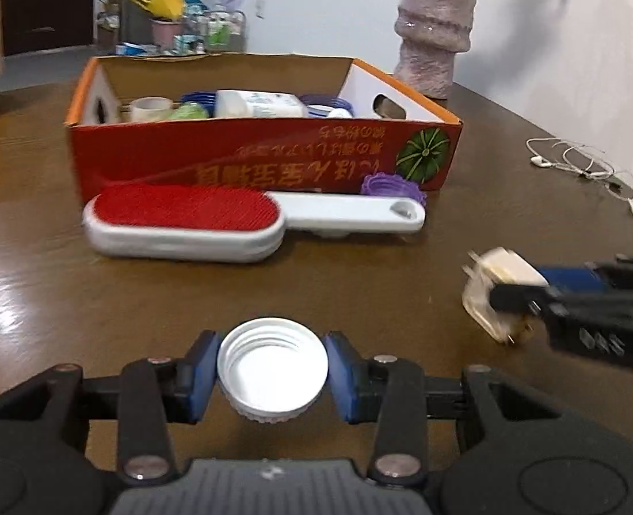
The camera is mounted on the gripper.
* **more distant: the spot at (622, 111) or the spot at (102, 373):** the spot at (622, 111)
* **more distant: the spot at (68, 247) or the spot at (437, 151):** the spot at (437, 151)
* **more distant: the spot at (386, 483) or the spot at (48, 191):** the spot at (48, 191)
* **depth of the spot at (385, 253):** 310 mm
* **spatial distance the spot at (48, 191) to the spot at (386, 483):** 349 mm
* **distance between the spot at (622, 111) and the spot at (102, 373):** 785 mm
